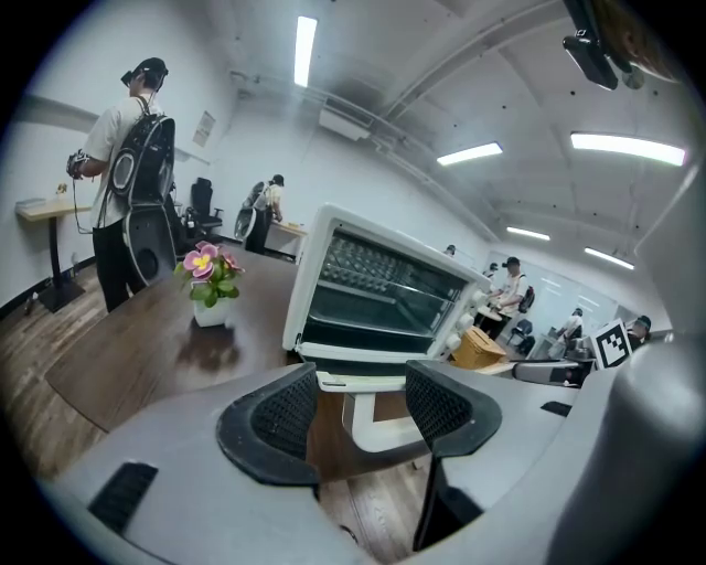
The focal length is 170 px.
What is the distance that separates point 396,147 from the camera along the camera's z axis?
9.439 ft

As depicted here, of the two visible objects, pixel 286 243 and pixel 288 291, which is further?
pixel 286 243

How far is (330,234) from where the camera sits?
0.22 m

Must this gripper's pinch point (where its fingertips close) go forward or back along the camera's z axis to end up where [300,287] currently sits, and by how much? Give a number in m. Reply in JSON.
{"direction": "forward", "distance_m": 0.124}

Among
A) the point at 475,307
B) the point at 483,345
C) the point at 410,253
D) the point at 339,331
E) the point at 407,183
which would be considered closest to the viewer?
the point at 410,253

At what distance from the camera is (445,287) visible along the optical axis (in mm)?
391

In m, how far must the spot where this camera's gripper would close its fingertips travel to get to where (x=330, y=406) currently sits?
0.19

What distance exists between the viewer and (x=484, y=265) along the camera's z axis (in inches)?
203.65

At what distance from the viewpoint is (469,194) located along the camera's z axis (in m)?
3.66

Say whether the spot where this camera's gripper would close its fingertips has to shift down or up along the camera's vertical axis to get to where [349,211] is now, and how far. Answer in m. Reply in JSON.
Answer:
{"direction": "up", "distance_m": 0.146}

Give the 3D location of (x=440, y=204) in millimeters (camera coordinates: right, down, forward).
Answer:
(2169, -2029, 3953)

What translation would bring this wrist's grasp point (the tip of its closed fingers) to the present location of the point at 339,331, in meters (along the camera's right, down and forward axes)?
(-0.045, 0.043, 0.201)

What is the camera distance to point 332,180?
3.15 metres

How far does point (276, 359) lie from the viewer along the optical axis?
266 millimetres

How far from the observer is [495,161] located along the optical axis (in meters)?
2.39

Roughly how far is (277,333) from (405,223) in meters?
4.11

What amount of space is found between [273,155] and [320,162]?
3.196 feet

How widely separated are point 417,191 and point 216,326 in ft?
14.62

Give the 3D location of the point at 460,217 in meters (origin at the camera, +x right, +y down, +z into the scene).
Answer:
(2.938, -1.829, 4.235)

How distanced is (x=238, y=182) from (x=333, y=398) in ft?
13.14

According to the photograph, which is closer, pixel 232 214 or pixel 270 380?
pixel 270 380

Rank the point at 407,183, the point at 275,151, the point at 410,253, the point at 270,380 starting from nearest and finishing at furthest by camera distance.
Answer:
the point at 270,380 → the point at 410,253 → the point at 275,151 → the point at 407,183

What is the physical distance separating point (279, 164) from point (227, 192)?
3.938ft

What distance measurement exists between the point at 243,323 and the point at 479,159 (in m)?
4.48

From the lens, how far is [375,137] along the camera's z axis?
8.491ft

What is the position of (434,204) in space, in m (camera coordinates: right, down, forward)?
(1.954, -1.989, 3.913)
